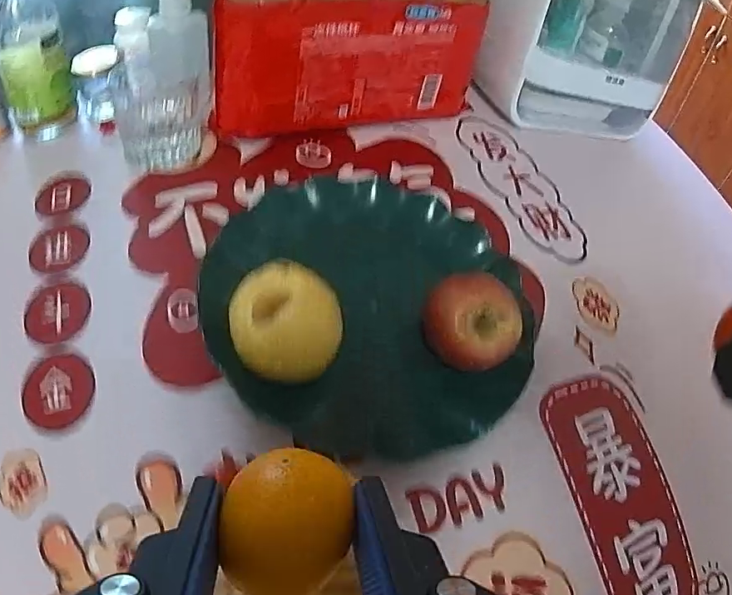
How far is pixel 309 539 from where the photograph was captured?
0.098 metres

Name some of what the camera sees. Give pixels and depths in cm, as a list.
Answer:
- green plate [366, 400]: 32.6 cm

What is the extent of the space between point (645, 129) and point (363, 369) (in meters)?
0.660

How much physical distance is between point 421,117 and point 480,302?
0.302 meters

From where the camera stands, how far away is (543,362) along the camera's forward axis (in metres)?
0.382

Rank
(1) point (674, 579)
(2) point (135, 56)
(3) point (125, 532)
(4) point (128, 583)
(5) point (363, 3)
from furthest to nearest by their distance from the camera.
1. (2) point (135, 56)
2. (5) point (363, 3)
3. (1) point (674, 579)
4. (3) point (125, 532)
5. (4) point (128, 583)

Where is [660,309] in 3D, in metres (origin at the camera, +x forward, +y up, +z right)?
(0.452, -0.002, 0.296)

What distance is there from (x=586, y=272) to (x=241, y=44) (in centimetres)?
36.6

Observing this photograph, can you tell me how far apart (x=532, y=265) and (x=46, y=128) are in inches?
19.86

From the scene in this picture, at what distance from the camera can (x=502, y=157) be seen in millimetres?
541

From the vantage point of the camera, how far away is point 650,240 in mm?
515

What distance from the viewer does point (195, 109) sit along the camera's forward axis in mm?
434

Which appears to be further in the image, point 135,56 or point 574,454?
point 135,56

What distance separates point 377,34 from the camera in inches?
16.93

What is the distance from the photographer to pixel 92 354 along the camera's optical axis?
1.033 feet

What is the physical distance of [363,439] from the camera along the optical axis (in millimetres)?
299

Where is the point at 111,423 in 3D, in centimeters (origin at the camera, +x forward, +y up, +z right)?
(28.8, -7.8, -16.1)

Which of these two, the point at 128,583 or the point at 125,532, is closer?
the point at 128,583
